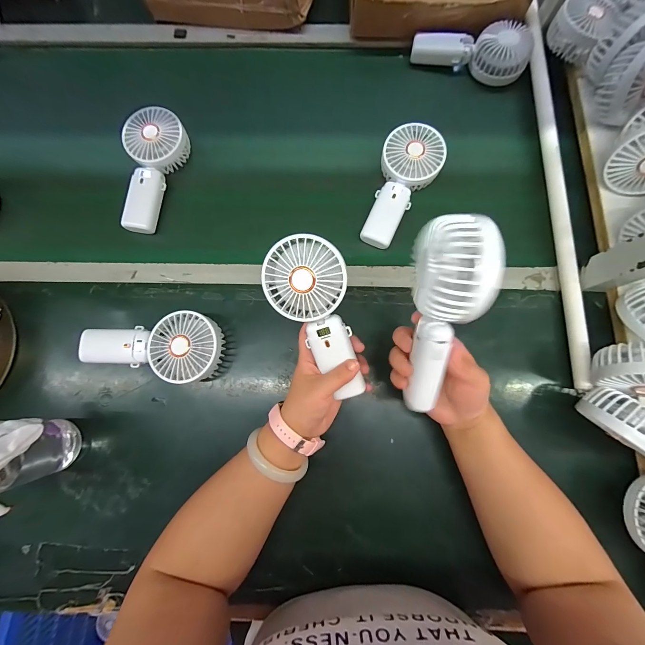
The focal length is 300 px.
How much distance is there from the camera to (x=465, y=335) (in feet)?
1.332

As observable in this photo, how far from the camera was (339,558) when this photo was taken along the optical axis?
0.353 m

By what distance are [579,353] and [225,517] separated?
1.511ft

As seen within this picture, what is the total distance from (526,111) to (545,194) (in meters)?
0.152

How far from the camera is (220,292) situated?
415 millimetres

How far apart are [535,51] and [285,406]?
664 millimetres

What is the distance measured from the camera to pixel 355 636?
0.229 metres

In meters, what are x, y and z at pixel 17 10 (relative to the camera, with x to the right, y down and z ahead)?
(-0.562, -0.576, 0.546)

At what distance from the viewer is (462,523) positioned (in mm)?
367

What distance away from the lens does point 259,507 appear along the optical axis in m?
0.319

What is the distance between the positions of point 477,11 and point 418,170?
28.3cm

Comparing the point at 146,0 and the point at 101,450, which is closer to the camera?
the point at 101,450

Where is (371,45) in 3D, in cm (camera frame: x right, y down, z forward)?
(8.4, -47.3, 50.6)

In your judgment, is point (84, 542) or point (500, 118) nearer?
point (84, 542)

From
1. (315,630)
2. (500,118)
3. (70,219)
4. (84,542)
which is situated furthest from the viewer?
(70,219)

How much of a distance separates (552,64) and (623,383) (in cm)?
46.8

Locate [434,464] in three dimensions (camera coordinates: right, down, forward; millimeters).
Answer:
(145, 182, 380)

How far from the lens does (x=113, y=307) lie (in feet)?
1.357

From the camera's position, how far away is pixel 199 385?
392 millimetres

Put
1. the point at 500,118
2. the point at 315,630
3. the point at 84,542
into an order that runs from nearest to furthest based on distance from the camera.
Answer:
the point at 315,630 → the point at 84,542 → the point at 500,118

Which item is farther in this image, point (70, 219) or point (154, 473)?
point (70, 219)

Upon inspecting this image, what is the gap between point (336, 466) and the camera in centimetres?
38.1

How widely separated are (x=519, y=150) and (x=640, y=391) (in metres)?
0.373
